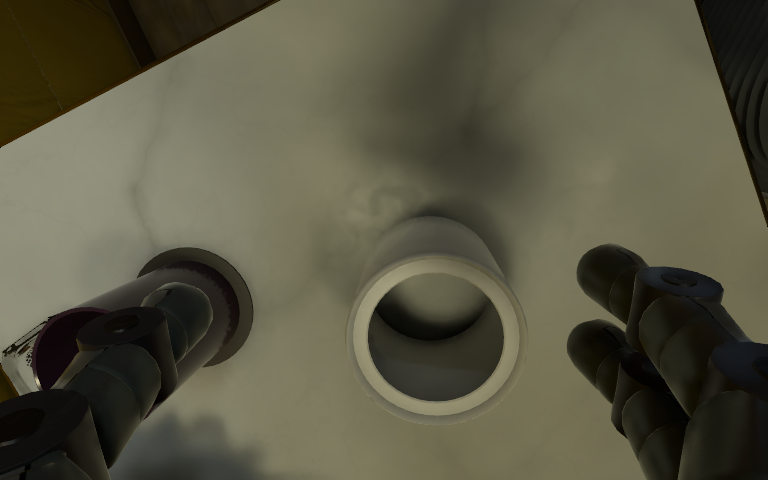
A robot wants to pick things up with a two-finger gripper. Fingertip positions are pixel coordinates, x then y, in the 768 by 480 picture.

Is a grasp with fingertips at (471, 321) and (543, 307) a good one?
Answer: Yes

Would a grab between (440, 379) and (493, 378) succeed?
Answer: No

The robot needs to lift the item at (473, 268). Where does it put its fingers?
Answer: [[479, 321], [534, 317]]

